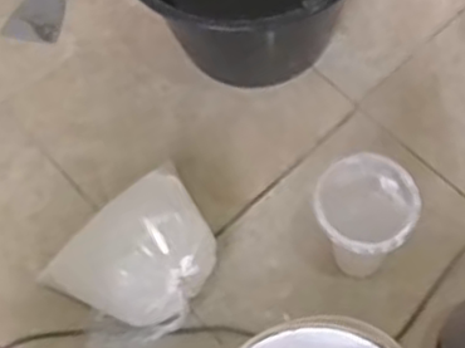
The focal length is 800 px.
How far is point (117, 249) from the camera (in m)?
0.765
